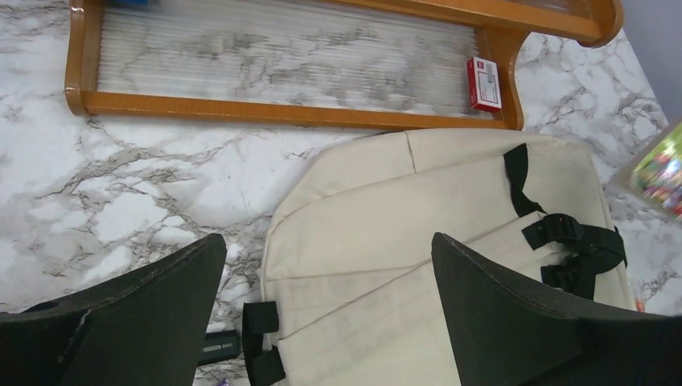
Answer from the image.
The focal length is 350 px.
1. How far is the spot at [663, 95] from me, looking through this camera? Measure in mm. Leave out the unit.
625
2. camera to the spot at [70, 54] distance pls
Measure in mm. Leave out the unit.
297
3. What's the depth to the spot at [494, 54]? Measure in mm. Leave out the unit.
477
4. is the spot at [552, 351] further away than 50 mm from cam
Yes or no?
yes
